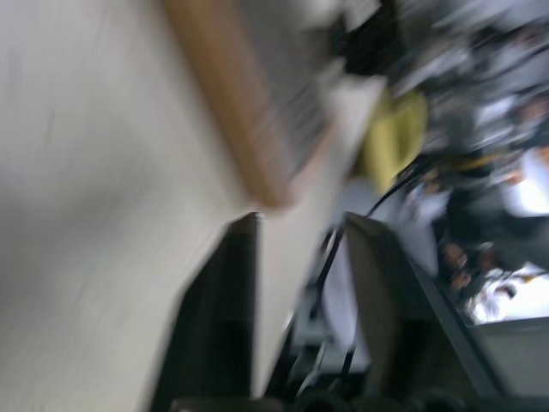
The depth of the spot at <21, 169> is 8.9 cm.
Looking at the spot at <210, 70> and the spot at <140, 281>, the one further back is the spot at <210, 70>.
The depth at the spot at <232, 226> is 8.8 cm.
Relative to the camera, the spot at <140, 213> sits at a depth of 11.8 cm.
